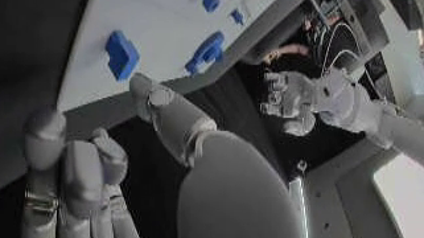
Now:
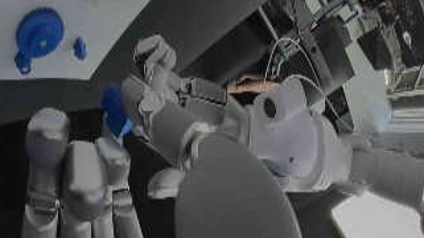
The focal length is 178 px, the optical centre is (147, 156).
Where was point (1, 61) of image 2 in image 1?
[178, 66]
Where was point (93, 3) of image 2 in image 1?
[236, 25]
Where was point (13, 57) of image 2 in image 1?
[185, 63]
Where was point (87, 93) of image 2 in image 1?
[193, 81]
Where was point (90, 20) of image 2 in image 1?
[228, 35]
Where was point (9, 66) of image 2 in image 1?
[179, 69]
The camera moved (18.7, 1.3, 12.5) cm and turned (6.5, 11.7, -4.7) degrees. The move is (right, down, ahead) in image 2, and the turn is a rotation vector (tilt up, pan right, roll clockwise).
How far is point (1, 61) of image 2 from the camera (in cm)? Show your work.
Match in image 1: (178, 66)
Lens distortion: too large to triangulate
Depth by eye ≈ 17.0 cm
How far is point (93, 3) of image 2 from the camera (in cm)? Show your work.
Match in image 1: (236, 25)
Lens distortion: too large to triangulate
Depth by eye ≈ 19.3 cm
